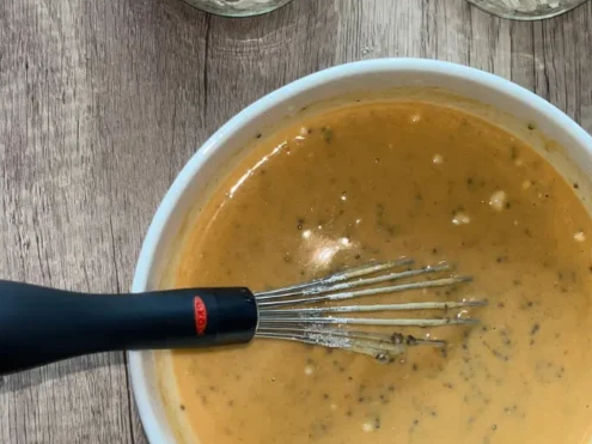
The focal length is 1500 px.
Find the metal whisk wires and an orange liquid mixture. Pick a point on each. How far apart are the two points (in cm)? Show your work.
Metal whisk wires: at (365, 321), depth ~ 47.7 cm
Orange liquid mixture: at (421, 401), depth ~ 48.3 cm
Offset across the image ~ 3.2 cm
Depth offset = 48.3 - 47.7 = 0.6 cm
Distance = sqrt(offset across the image**2 + depth offset**2) = sqrt(3.2**2 + 0.6**2) = 3.3 cm
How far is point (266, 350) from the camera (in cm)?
47.9
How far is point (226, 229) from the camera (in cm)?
48.7
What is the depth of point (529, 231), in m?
0.491
